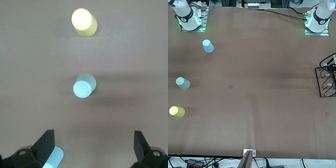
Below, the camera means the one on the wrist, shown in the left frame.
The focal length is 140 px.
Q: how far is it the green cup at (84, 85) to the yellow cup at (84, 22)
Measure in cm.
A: 17.9 cm
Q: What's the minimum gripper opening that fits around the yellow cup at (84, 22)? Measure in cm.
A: 6.3 cm
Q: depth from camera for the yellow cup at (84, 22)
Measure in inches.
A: 14.5 in
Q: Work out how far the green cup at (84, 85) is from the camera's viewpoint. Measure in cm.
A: 40.9 cm
